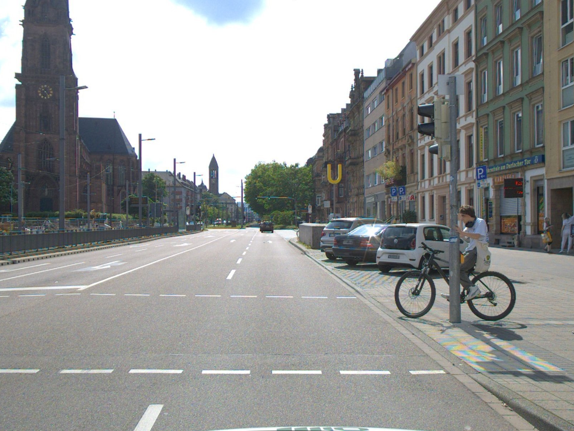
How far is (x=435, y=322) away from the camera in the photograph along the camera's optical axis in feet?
28.5

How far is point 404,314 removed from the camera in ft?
31.0

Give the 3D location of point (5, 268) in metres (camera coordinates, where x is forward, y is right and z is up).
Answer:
(20.72, -10.01, -1.81)

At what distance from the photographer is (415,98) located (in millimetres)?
51881

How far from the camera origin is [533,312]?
9875 millimetres

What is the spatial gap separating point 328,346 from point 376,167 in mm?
64150

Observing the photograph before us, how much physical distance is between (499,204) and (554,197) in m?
6.73

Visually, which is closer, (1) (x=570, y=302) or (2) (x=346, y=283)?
(1) (x=570, y=302)

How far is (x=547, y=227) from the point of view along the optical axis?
25.8 meters

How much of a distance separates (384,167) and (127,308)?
170 ft

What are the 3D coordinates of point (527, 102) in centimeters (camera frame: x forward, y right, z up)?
(3046, 1271, 569)

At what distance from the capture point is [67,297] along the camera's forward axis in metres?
11.0

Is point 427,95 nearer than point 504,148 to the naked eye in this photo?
No

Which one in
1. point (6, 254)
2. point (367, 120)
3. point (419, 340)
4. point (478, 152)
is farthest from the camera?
point (367, 120)

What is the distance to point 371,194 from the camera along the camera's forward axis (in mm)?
73826

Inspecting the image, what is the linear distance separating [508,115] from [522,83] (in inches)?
92.6

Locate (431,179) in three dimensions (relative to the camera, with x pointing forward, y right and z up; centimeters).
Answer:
(4810, 1203, 284)

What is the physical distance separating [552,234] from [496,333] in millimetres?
20216

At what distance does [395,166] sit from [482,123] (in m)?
19.5

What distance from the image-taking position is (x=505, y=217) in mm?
34025

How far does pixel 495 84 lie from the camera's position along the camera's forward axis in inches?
1366

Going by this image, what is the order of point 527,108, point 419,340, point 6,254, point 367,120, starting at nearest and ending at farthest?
point 419,340
point 6,254
point 527,108
point 367,120

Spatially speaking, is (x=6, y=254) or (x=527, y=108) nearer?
(x=6, y=254)
